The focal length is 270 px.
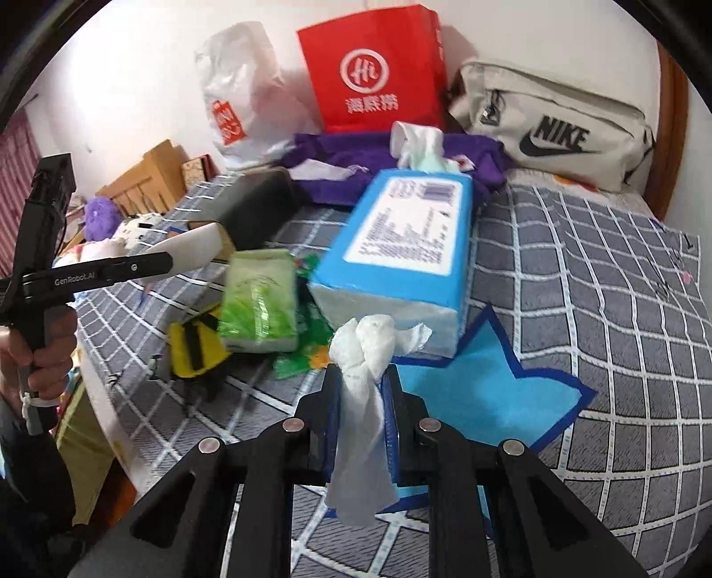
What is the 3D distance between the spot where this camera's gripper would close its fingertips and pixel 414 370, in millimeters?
51

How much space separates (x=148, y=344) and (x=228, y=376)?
13.2 cm

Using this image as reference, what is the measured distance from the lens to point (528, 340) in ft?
0.53

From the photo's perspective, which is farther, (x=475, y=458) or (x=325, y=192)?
(x=325, y=192)

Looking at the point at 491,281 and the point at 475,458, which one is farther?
the point at 491,281

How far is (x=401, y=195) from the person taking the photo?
7.98 inches

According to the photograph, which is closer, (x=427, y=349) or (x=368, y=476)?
(x=368, y=476)

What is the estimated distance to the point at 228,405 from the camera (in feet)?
0.57

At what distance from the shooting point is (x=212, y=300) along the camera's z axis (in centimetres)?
25.0

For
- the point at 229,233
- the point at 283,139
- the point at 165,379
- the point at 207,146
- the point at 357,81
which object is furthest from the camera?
the point at 207,146

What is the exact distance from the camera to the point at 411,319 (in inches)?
5.94

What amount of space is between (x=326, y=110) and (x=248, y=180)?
260mm

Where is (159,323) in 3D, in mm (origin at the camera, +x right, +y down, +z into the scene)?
(-224, 23, 243)

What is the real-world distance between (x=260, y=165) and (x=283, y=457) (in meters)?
0.58

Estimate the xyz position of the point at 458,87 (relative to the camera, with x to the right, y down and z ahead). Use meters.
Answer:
(0.174, -0.387, 0.357)

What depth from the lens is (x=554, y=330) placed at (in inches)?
6.15

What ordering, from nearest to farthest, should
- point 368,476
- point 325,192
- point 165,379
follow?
point 368,476, point 165,379, point 325,192

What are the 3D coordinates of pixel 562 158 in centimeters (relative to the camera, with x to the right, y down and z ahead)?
(30.1, -21.7, 28.6)

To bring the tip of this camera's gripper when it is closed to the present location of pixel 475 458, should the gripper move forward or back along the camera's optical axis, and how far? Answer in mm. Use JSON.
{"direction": "back", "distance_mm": 63}

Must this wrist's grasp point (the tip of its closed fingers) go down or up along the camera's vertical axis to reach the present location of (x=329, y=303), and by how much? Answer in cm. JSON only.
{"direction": "up", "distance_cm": 3.6}

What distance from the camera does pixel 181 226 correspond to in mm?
394

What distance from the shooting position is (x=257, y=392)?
6.93 inches

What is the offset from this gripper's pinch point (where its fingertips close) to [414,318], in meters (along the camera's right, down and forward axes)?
(0.028, -0.028, 0.020)

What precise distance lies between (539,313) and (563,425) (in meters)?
0.09

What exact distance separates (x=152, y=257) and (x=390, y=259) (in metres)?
0.19

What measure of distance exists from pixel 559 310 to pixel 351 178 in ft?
1.01

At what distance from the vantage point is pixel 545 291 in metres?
0.18
